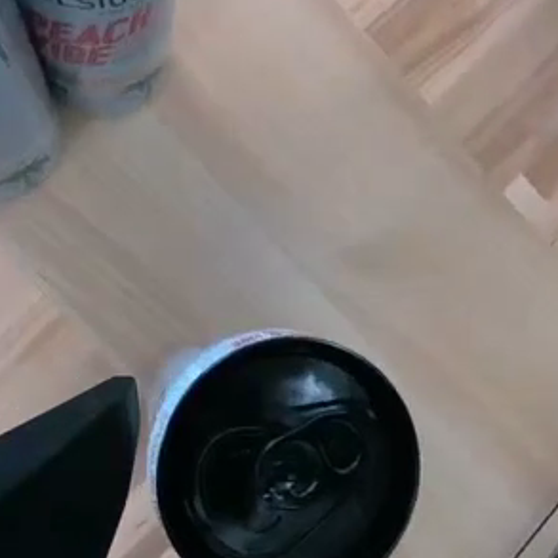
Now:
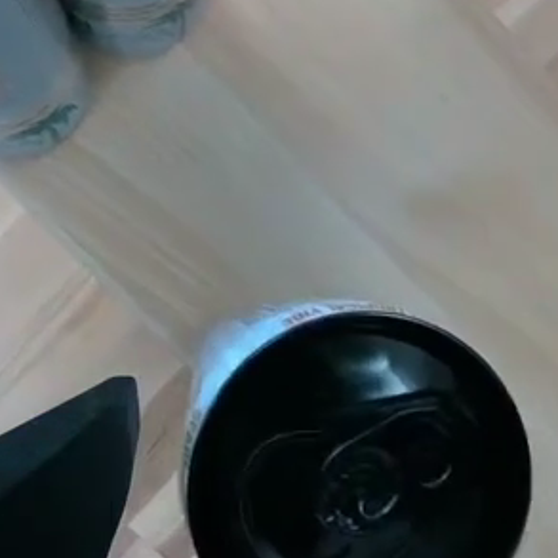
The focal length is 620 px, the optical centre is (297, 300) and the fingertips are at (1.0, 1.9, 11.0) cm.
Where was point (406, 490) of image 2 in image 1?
[325, 475]
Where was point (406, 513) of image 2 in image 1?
[326, 492]
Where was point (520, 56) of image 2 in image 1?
[440, 129]
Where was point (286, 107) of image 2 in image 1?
[238, 166]
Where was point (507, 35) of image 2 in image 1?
[429, 110]
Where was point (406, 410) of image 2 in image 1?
[325, 413]
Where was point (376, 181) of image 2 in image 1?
[315, 232]
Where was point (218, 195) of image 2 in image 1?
[175, 239]
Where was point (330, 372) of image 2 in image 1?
[267, 383]
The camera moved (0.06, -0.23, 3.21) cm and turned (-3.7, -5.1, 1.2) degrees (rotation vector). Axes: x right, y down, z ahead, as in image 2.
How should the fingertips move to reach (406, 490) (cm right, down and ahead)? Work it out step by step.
Same point in image 1: (325, 475)
Lens distortion: small
Without the rotation = (325, 475) rotated by (3.7, 5.1, -1.2) degrees = (383, 433)
Shift in y = 433 − 490 = -57 px
Pixels from centre = 433 − 300 = 133 px
Depth = (focal length × move down − pixels from centre × move ahead) / shift = (620 × (-0.23) − 133 × 3.21) / (-57) = (-142.6 − 426.93) / (-57) = -569.53 / (-57) = 10.0 cm
Right of the camera = (x − centre x) × depth / focal length = (406 − 297) × 10.0 / 620 = 1.8 cm
Down from the camera = (y − centre y) × depth / focal length = (490 − 300) × 10.0 / 620 = 3.1 cm
From the fingertips = (right, down, depth) − fingertips = (1.8, 3.1, 10.0) − (1.0, 1.9, 11.0) = (0.8, 1.2, -1.0) cm
Between the fingers? yes
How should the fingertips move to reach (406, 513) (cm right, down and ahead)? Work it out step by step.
Same point in image 1: (326, 492)
Lens distortion: small
Without the rotation = (326, 492) rotated by (3.7, 5.1, -1.2) degrees = (384, 449)
Shift in y = 449 − 513 = -64 px
Pixels from centre = 449 − 300 = 149 px
Depth = (focal length × move down − pixels from centre × move ahead) / shift = (620 × (-0.23) − 149 × 3.21) / (-64) = (-142.6 − 478.29) / (-64) = -620.89 / (-64) = 9.7 cm
Right of the camera = (x − centre x) × depth / focal length = (406 − 297) × 9.7 / 620 = 1.7 cm
Down from the camera = (y − centre y) × depth / focal length = (513 − 300) × 9.7 / 620 = 3.3 cm
From the fingertips = (right, down, depth) − fingertips = (1.7, 3.3, 9.7) − (1.0, 1.9, 11.0) = (0.7, 1.4, -1.3) cm
Between the fingers? yes
